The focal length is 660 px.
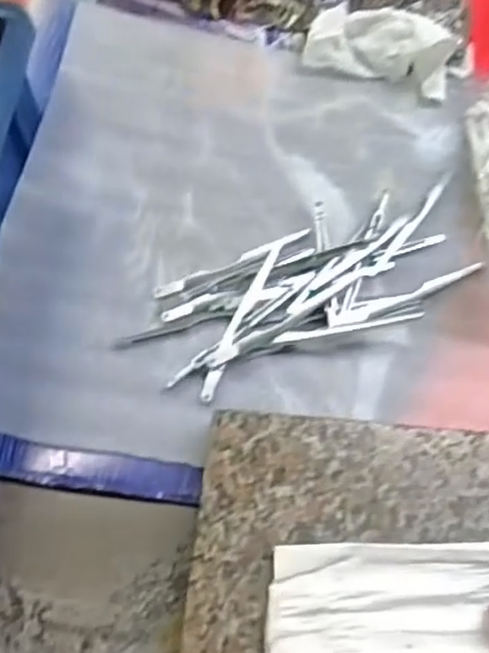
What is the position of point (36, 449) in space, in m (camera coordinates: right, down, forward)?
(-0.114, 0.067, 0.355)

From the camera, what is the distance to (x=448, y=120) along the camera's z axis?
45.2 cm

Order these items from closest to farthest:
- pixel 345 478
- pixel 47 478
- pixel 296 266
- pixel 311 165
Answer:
pixel 345 478 < pixel 47 478 < pixel 296 266 < pixel 311 165

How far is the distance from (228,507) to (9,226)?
0.22 meters

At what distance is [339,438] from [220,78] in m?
0.28

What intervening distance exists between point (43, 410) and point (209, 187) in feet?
0.59

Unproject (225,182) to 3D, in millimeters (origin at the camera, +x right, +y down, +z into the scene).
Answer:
(-13, -95, 438)

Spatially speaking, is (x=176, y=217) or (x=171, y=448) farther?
(x=176, y=217)

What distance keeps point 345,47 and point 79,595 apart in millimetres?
393

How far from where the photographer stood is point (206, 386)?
1.195ft

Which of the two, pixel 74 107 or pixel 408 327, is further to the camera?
pixel 74 107

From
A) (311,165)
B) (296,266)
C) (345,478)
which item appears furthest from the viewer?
(311,165)

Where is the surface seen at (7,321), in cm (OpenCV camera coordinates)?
(-14.1, -0.3, 38.8)

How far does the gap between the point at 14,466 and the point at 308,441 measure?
0.526 ft

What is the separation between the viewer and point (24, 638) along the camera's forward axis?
315 millimetres

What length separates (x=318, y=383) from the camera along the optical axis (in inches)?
14.40

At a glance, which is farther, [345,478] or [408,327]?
[408,327]

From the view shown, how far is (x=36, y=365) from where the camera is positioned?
14.89 inches

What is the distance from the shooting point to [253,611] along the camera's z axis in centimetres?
28.7

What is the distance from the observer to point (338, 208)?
0.42 meters

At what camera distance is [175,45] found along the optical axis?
0.47 m

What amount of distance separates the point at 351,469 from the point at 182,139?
25.3cm

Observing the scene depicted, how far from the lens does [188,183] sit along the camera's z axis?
0.44 meters
